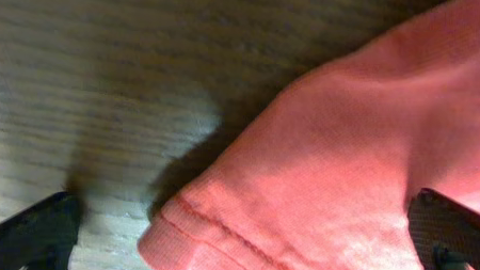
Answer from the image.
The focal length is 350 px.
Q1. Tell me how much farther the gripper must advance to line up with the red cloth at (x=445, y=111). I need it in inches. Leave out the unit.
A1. 0.3

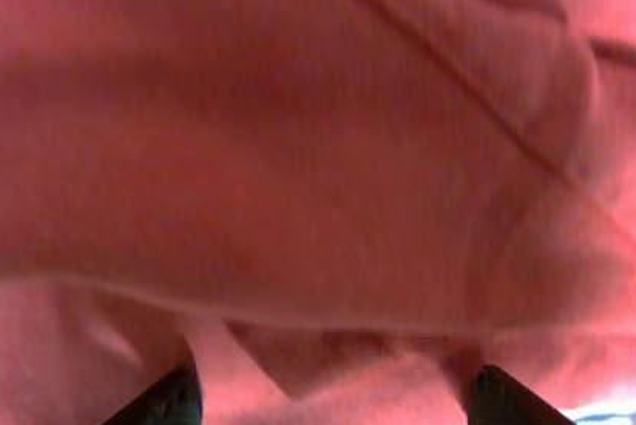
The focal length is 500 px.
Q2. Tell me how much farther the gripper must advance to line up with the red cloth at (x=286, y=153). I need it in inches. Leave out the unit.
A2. 0.3

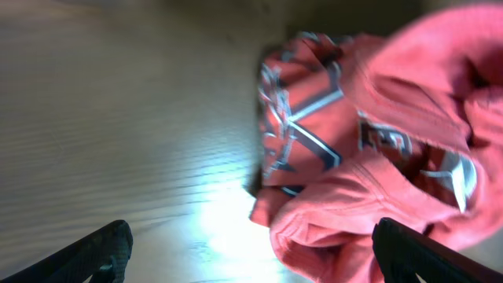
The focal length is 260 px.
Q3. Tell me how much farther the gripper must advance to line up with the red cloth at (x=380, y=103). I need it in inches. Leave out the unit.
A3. 3.4

